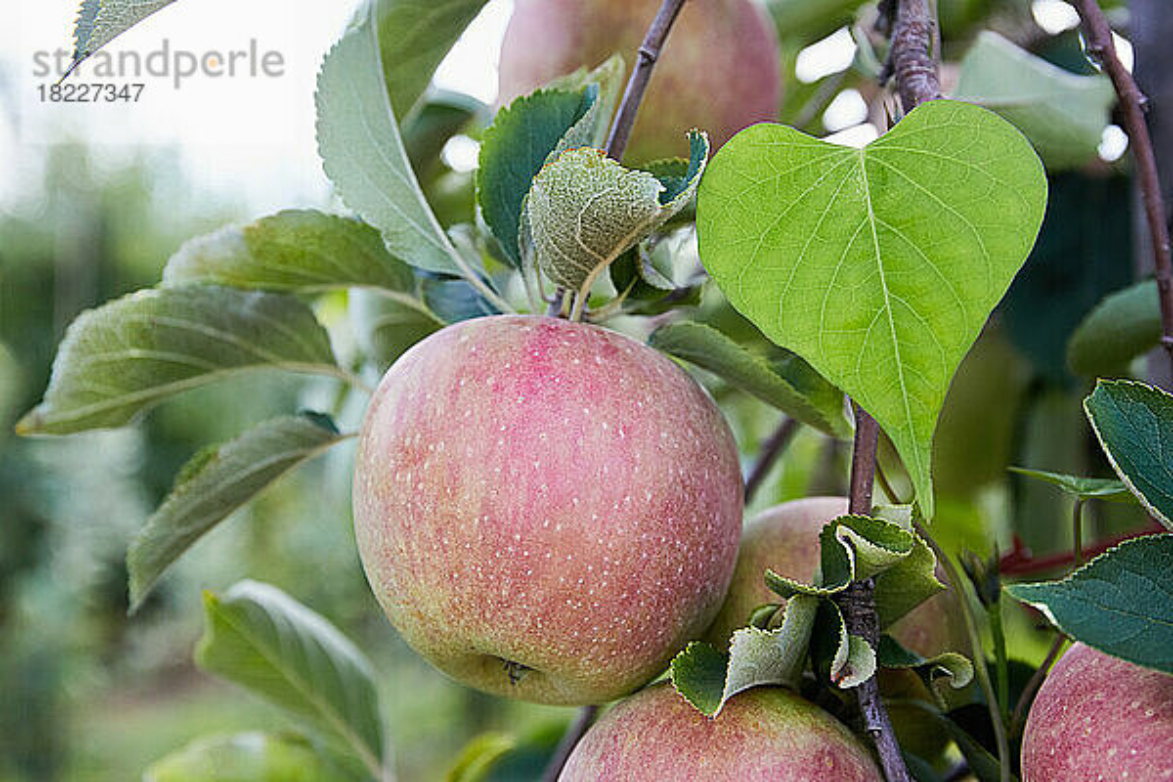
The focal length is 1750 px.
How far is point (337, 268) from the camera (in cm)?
43.1
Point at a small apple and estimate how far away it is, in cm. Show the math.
Location: (546, 505)
Edge pixels: (393, 368), (691, 638)
Span in the image = sqrt((691 - 393)**2 + (638 - 368)**2) = 402 px
Real span ~ 8.3 cm
Distance from the camera = focal length * real span / span in the image = 1750 * 8.3 / 402 = 36.1 cm
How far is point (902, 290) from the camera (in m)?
0.326
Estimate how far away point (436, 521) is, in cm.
35.5
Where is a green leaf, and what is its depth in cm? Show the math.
Location: (874, 253)
Edge pixels: (698, 225), (1015, 272)
Span in the image = sqrt((1015 - 698)**2 + (272 - 225)**2) = 320 px
Real span ~ 6.0 cm
Distance from the camera = focal length * real span / span in the image = 1750 * 6.0 / 320 = 32.8 cm
